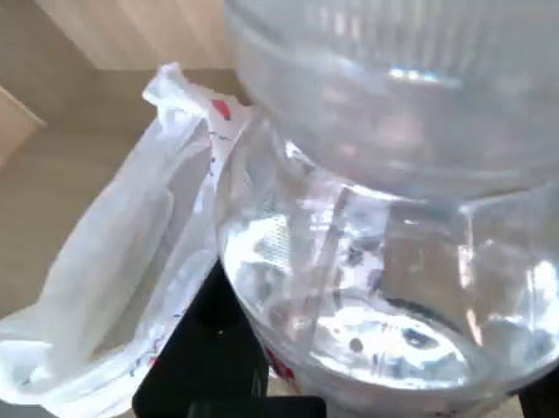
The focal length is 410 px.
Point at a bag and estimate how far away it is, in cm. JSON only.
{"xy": [148, 261], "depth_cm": 43.7}
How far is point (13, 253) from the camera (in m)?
0.525
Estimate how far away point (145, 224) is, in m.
0.437
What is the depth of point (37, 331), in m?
0.313
